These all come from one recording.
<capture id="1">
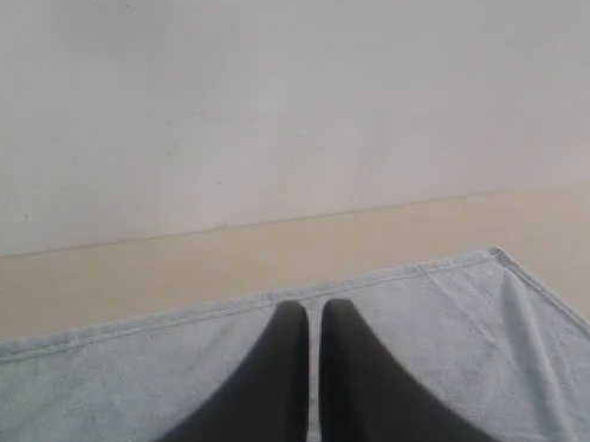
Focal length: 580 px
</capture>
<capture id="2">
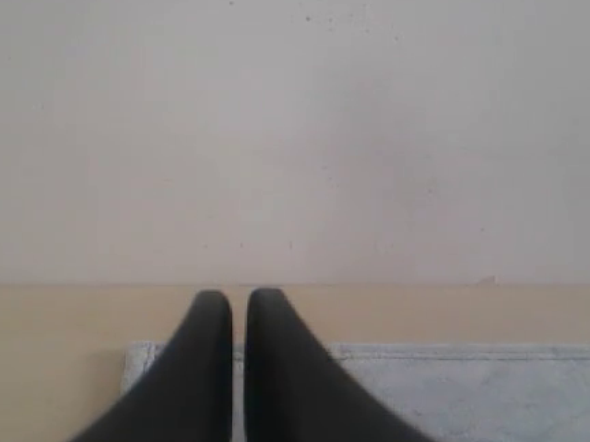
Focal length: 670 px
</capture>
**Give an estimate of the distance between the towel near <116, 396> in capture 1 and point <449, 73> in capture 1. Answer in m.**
0.564

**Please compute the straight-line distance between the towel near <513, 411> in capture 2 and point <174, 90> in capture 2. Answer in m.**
0.398

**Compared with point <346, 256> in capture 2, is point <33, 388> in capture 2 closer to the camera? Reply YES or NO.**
YES

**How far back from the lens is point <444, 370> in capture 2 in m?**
0.581

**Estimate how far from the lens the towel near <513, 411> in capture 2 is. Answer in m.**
0.533

